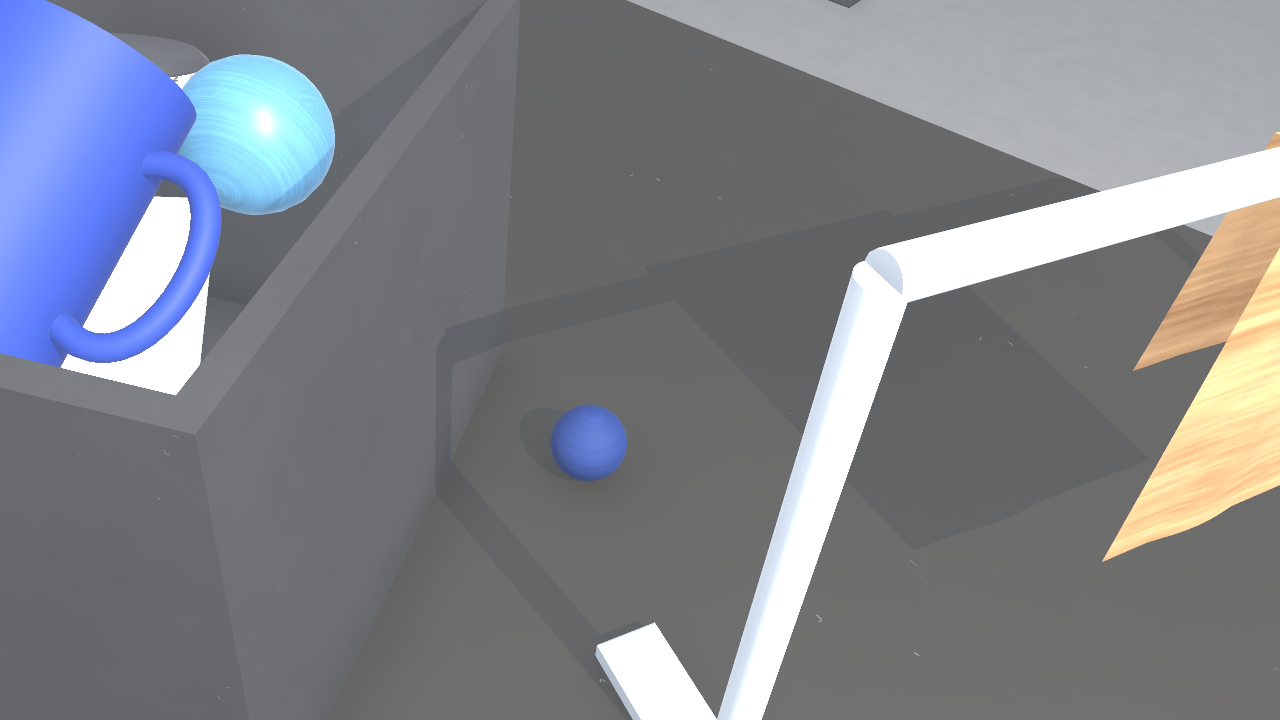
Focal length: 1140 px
### For this image, is the point at (293, 414) less than 30 inches away from the camera?
Yes

### Is the ball at (258, 133) nearer the camera than the mug at (87, 183), or is it the reverse?
The mug sits closer.

### So how far away from us is the point at (599, 650) in this picture? In inches, please.
Roughly 20.1 inches.

### Give the depth of the point at (347, 95) relative to the camera. In inches, please.
About 22.1 inches.

### How far from the camera would you say the point at (693, 707) is? In inches, please.
Maybe 19.3 inches.

### Between the point at (294, 202) and the point at (81, 278), which is at greater depth?
Probably the point at (294, 202).

### How far is the mug at (87, 183) to the ball at (258, 133)? In inches, please.
Somewhere around 3.6 inches.

### At what distance from the camera does the point at (658, 503) appear? In inches, please.
Estimated at 23.4 inches.

